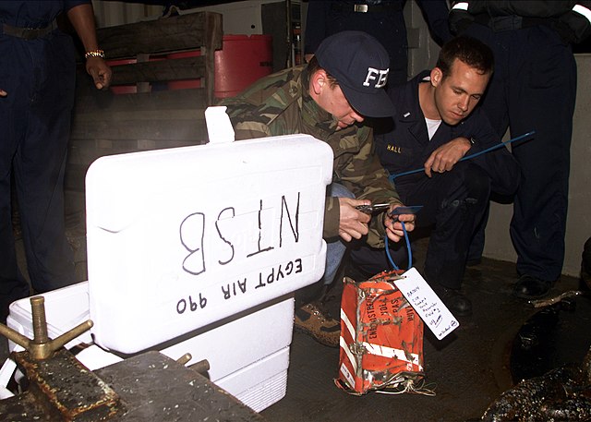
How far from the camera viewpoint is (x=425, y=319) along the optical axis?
177cm

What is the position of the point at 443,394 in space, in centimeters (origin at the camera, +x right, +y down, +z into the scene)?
(51, 64, 195)

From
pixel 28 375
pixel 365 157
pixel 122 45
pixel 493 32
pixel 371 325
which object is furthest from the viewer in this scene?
pixel 122 45

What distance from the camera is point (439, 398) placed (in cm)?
192

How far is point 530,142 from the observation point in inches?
109

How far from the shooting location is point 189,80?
3.84m

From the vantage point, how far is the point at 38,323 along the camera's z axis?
82cm

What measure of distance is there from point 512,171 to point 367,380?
1.33 meters

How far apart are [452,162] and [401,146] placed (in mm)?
267

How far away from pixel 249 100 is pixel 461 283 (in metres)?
1.37

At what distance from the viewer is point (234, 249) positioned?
4.09 ft

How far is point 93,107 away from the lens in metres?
4.39

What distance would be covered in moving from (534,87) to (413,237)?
114 cm

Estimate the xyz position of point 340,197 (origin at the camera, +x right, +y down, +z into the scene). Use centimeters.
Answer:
(16, -5, 202)

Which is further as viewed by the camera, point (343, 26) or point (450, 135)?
point (343, 26)

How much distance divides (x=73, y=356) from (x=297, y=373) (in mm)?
1351

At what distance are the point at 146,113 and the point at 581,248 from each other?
286 cm

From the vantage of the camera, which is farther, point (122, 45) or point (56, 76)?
point (122, 45)

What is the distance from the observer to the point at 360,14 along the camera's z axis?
10.6 feet

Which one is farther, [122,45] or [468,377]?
[122,45]

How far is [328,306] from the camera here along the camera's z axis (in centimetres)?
263

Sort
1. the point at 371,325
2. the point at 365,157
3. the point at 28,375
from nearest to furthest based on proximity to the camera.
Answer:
the point at 28,375 < the point at 371,325 < the point at 365,157

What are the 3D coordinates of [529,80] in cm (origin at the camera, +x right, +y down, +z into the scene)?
(113, -63, 271)
